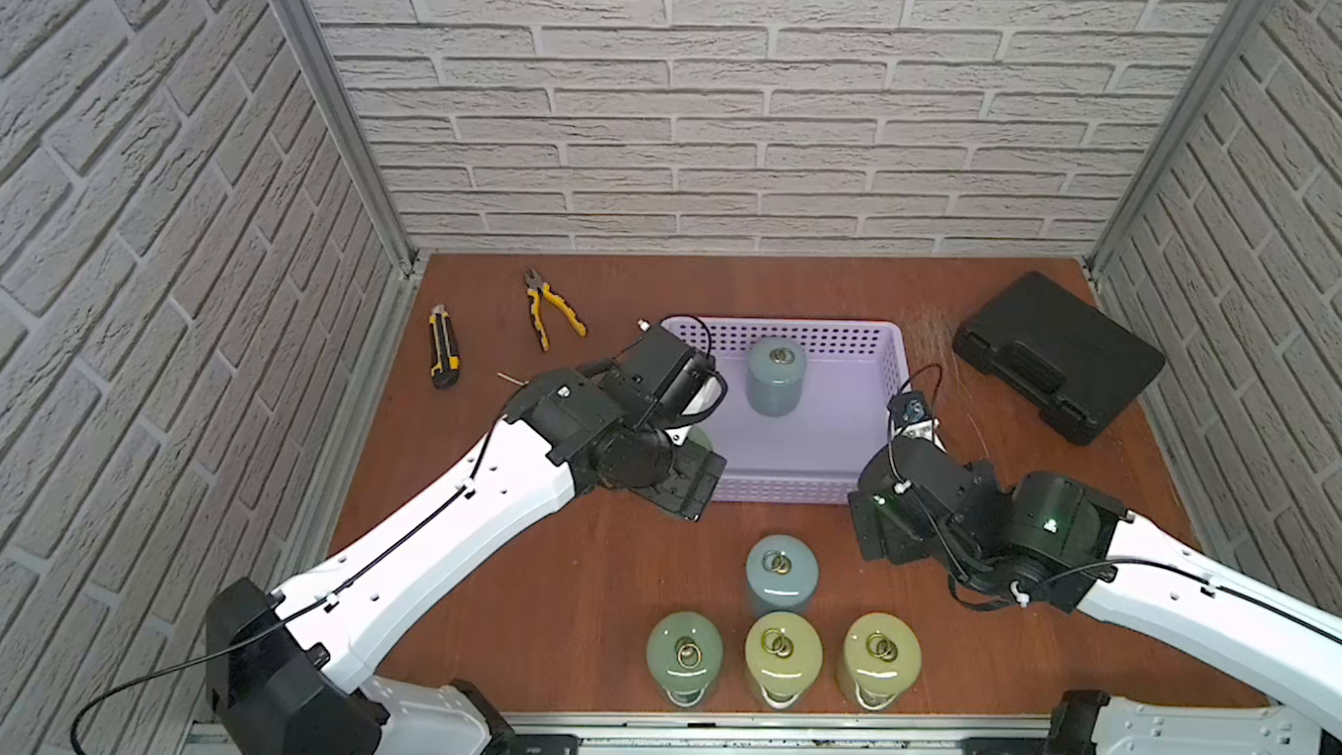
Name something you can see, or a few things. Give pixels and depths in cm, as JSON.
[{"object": "yellow black utility knife", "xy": [444, 348], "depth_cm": 108.9}, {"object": "black plastic tool case", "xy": [1071, 366], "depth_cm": 102.3}]
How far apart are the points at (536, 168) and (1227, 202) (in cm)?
97.5
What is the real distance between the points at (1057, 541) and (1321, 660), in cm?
14.9
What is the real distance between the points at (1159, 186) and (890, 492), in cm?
84.7
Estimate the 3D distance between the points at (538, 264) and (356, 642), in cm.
86.4
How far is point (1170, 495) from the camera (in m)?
0.97
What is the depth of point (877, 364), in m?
1.08
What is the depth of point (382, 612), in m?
0.42
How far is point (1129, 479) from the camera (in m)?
0.98
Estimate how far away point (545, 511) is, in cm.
49.5
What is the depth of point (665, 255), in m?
1.27
